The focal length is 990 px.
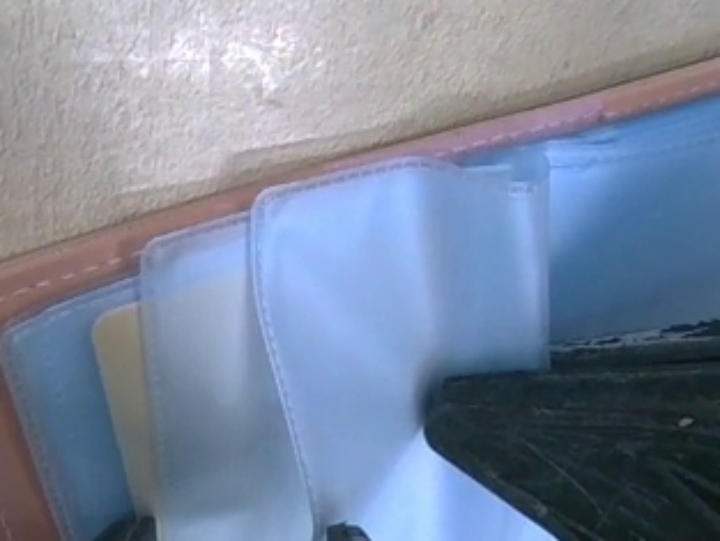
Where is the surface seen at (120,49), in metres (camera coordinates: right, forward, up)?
(-0.027, 0.113, 0.025)

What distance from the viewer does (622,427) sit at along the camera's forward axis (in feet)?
0.459

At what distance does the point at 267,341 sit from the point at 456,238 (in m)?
0.031

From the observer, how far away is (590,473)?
0.147 metres

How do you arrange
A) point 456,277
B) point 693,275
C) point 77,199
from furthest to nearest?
point 693,275 > point 456,277 > point 77,199

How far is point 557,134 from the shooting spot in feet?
0.481

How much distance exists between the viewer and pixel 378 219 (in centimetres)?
13.7

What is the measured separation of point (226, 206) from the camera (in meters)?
0.129

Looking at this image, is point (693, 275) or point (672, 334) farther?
point (693, 275)

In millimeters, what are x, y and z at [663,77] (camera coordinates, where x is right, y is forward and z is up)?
(45, 154, 28)

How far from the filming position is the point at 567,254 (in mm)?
157

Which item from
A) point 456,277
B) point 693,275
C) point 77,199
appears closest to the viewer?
point 77,199

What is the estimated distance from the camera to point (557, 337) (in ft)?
0.543

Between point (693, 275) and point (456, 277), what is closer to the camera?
point (456, 277)

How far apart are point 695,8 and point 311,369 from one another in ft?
0.254

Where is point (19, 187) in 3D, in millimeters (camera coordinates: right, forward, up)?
(-40, 115, 10)

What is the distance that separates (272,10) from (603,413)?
0.071 metres

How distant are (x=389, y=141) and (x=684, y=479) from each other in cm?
6.2

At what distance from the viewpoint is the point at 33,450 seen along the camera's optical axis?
0.128 meters

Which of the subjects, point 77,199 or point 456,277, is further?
point 456,277

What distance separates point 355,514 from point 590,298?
0.052 m

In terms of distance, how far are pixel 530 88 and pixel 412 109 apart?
1.9 cm

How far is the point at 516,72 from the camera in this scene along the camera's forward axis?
0.143 meters
